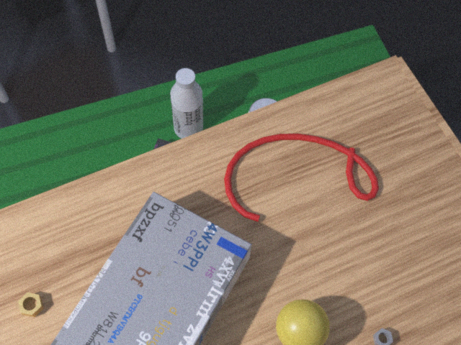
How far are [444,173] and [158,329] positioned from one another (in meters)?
0.28

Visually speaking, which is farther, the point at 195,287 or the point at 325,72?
the point at 325,72

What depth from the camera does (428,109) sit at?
0.59 metres

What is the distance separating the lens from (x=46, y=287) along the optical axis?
1.682 ft

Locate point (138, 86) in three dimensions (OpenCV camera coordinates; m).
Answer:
(-0.295, -0.277, 2.091)

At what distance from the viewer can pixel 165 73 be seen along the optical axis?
2115 millimetres

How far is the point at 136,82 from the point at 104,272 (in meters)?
1.67

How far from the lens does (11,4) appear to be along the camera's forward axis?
2.21m

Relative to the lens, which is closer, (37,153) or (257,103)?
(257,103)

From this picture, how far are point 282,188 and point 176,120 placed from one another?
56.9 centimetres

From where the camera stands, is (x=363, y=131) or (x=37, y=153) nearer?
(x=363, y=131)

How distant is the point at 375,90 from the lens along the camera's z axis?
599mm

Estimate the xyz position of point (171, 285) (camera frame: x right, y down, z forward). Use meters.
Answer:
(-0.044, 0.084, 0.479)

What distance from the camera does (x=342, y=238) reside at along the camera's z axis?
537 millimetres

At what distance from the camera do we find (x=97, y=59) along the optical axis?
213.1cm

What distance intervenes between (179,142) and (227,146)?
0.04 m

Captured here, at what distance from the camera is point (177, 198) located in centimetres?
54.8
